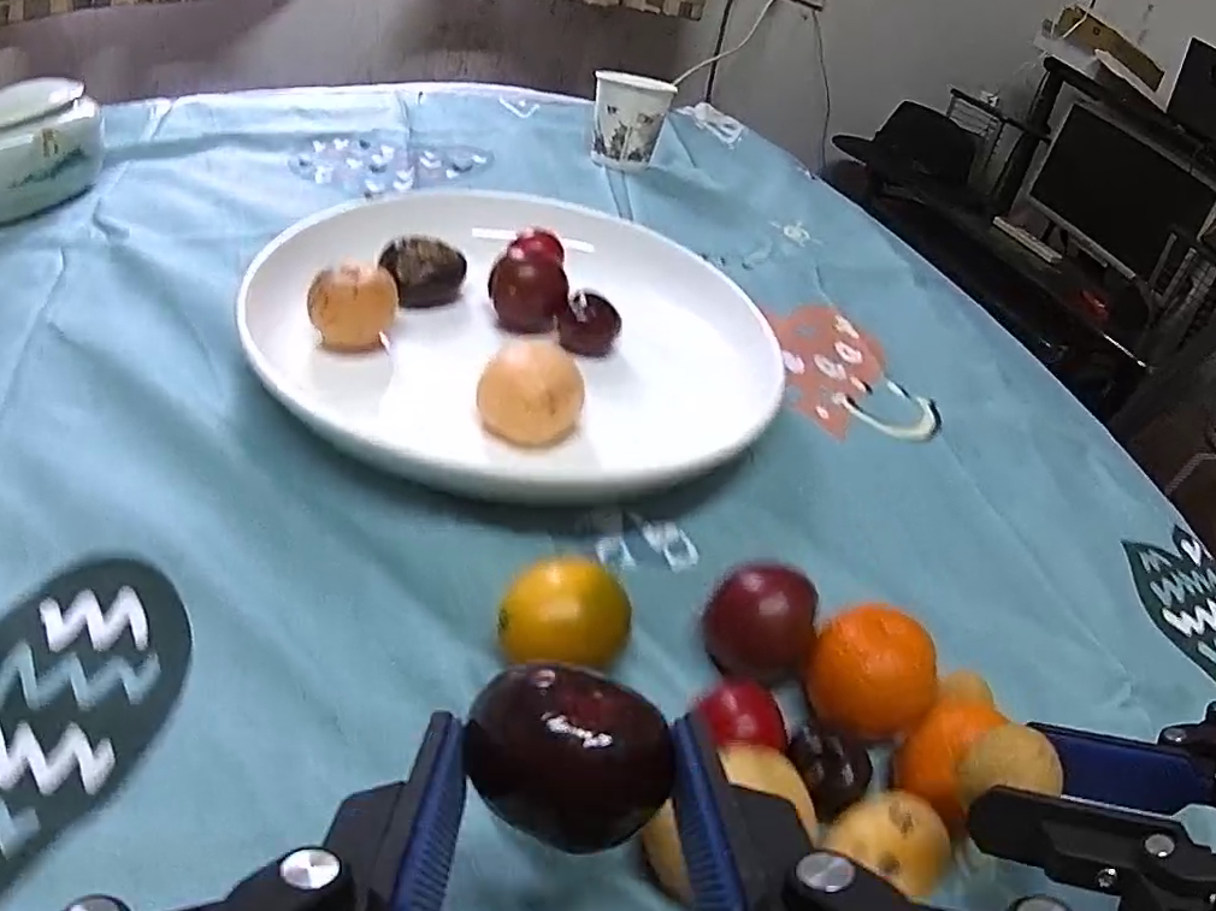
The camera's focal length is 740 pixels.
Which of the paper cup or the monitor would a ball rolled straight from the camera at constant speed take longer to hit, if aimed at each in turn? Return JSON.
Answer:
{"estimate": "the monitor"}
If the aim is to nudge the dark red plum so it ends up further from the pale lidded ceramic jar, should the gripper contact the dark red plum on its right or left side from the camera's perspective? Return JSON.
Answer:
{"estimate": "left"}
For the paper cup and the dark red plum to be equally far from the camera by moving only the dark red plum, should the dark red plum go away from the camera or toward the camera? Return JSON.
Answer:
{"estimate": "away from the camera"}
Is the monitor the wrong answer to 'which is more to the right in this image, the monitor or the pale lidded ceramic jar?'
Return JSON.
Answer:
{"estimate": "no"}
Assuming x increases rightward, does the monitor have a larger x-coordinate than the image's centre pixel? Return JSON.
Answer:
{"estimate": "yes"}
